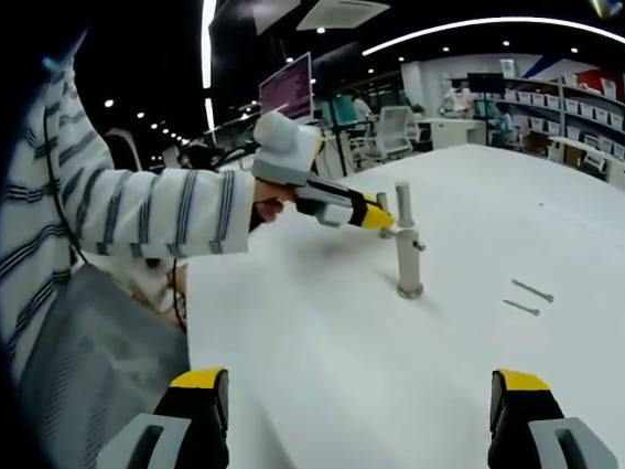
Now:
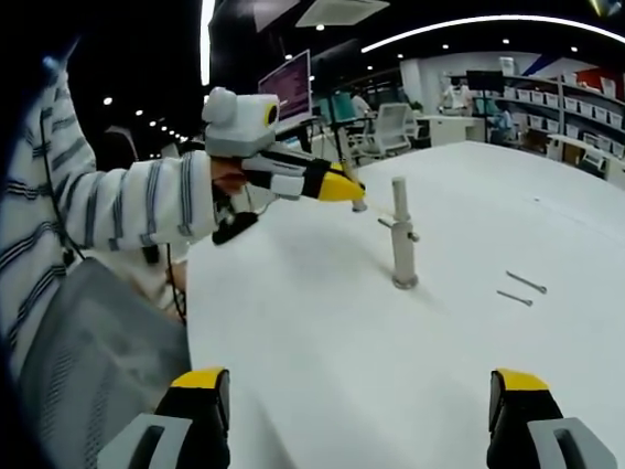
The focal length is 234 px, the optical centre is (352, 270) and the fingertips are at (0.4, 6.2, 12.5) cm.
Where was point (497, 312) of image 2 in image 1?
[502, 321]
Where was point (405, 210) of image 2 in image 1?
[409, 216]
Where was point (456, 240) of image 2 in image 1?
[461, 247]
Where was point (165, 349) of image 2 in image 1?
[165, 354]
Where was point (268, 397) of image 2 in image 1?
[268, 399]
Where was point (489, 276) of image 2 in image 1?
[495, 284]
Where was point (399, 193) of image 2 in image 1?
[403, 199]
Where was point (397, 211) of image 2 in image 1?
[401, 217]
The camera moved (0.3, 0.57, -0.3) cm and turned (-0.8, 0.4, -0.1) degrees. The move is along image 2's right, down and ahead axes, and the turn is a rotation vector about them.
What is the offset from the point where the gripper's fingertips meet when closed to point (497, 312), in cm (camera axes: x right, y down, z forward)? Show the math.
In image 1: (502, 321)
Lens distortion: too large to triangulate
Depth by eye: about 18.1 cm
Right of the camera: about 13.1 cm
Down from the camera: about 3.9 cm
From the fingertips = (right, down, depth) - fingertips = (13.1, 3.9, 18.1) - (0.4, 6.2, 12.5) = (12.7, -2.3, 5.6) cm
If I closed now, would that point be between the fingertips? no
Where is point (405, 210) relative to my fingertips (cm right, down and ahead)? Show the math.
In image 1: (409, 216)
Lens distortion: small
With the camera's turn undone = (409, 216) rotated by (0.8, -0.4, 0.1) degrees = (408, 213)
Parallax in x = 408 - 405 = 3 px, too small to triangulate
Depth by eye: about 33.3 cm
Right of the camera: about 7.9 cm
Down from the camera: about -8.9 cm
From the fingertips = (right, down, depth) - fingertips = (7.9, -8.9, 33.3) - (0.4, 6.2, 12.5) = (7.5, -15.1, 20.8) cm
If I closed now, would that point be between the fingertips? no
